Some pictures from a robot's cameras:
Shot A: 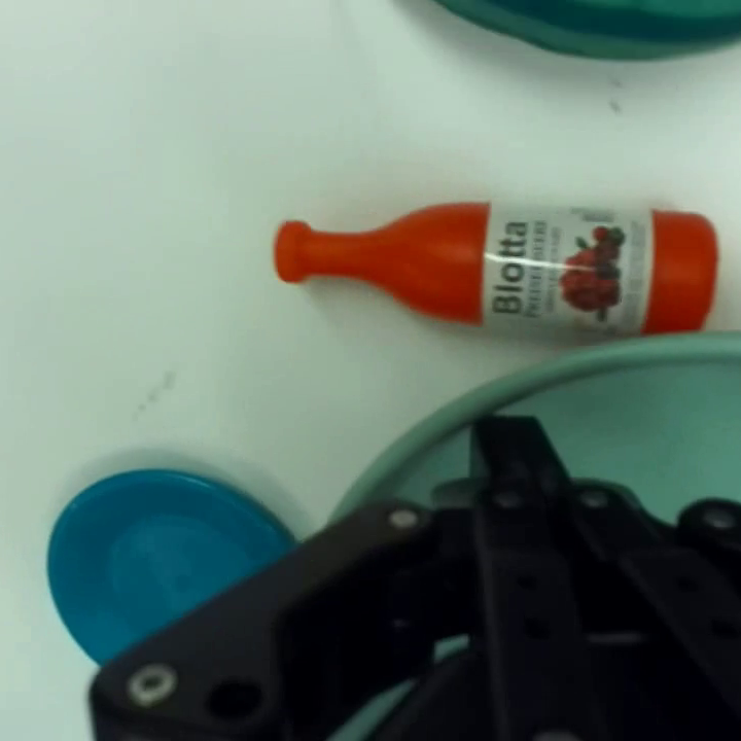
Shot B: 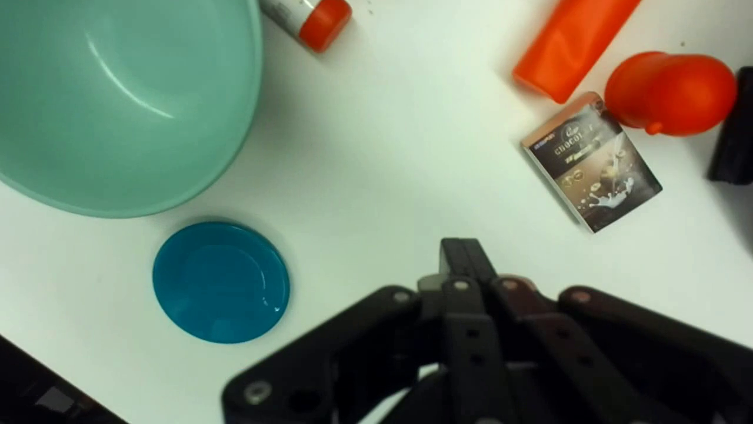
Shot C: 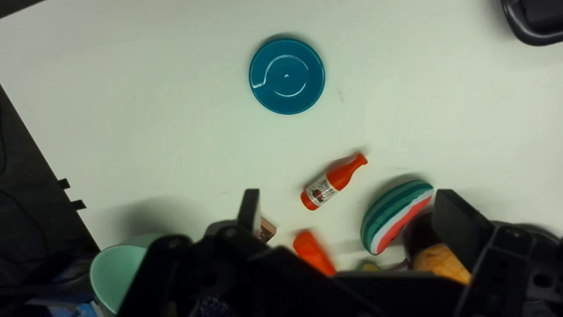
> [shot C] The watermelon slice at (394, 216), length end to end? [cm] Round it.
around 13 cm
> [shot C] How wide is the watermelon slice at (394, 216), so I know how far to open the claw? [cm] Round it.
Approximately 5 cm.
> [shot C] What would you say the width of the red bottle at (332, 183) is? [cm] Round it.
3 cm, roughly.
